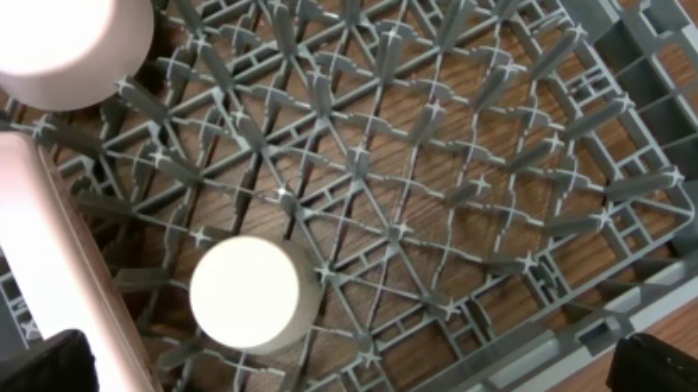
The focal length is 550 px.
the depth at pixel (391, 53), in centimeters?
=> 37.7 centimeters
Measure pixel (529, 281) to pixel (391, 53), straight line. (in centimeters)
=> 19.0 centimeters
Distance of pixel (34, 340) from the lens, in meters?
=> 0.387 meters
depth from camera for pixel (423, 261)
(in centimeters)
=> 39.6 centimeters
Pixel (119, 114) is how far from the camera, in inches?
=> 15.9 inches
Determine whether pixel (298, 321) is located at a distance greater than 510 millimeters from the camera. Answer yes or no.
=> no
